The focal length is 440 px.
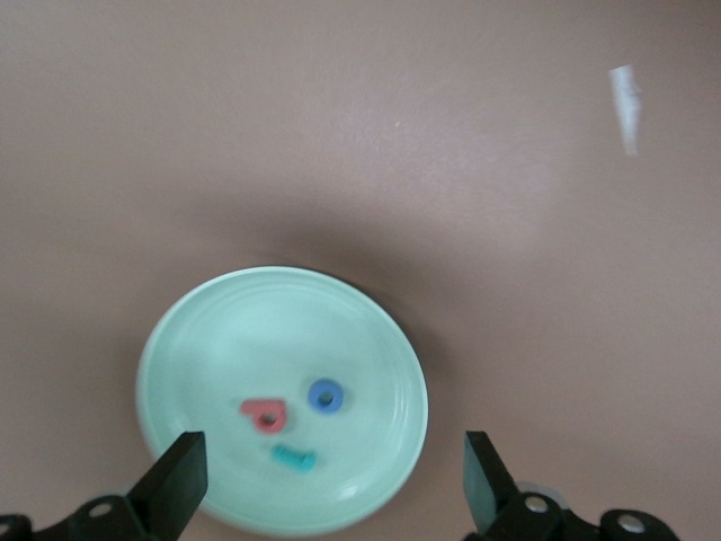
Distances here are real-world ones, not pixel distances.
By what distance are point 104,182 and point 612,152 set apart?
0.34 metres

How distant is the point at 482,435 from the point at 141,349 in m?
0.27

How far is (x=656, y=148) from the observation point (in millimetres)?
273

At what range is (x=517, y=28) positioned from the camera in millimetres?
264

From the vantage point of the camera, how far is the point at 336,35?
0.27 meters

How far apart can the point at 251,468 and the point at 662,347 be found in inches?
12.27

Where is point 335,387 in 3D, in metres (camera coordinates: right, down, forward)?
(-0.021, 0.081, 0.316)

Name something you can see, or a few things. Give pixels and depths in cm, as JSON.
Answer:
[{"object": "green plate", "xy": [180, 338], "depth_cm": 30.6}, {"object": "letters", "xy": [277, 408], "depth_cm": 31.9}]

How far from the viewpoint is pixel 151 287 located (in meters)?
0.31

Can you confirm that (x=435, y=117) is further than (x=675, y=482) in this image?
No

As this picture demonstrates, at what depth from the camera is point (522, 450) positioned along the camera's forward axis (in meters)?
0.32

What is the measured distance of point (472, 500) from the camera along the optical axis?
137mm

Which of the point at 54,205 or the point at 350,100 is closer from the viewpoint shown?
the point at 350,100

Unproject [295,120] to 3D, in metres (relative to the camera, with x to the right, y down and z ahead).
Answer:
(-0.044, -0.101, 0.283)

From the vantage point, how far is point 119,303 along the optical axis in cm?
31.8

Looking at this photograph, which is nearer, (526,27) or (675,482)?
(526,27)

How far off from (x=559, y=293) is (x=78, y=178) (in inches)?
13.40

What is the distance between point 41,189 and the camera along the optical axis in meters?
0.30
